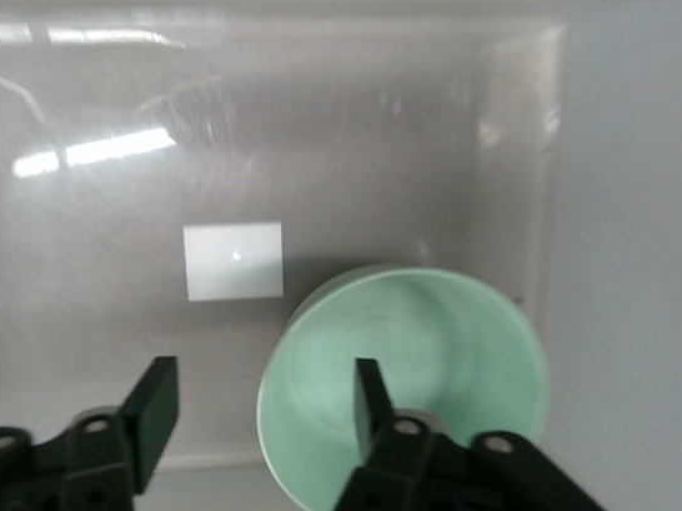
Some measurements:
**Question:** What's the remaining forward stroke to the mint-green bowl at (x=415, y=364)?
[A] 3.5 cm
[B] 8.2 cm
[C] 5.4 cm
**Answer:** [B]

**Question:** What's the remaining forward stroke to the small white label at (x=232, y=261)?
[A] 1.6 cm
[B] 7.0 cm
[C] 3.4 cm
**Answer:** [B]

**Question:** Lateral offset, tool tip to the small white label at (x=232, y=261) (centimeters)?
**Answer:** 1.9 cm left

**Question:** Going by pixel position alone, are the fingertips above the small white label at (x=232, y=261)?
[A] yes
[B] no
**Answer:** [B]

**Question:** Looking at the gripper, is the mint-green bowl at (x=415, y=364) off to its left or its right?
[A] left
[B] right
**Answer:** [B]

